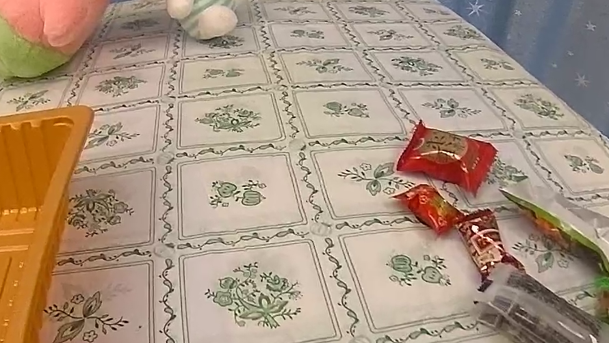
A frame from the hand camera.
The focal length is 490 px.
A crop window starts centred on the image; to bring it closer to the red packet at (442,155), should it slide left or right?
Right.

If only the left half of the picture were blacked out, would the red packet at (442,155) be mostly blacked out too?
No.

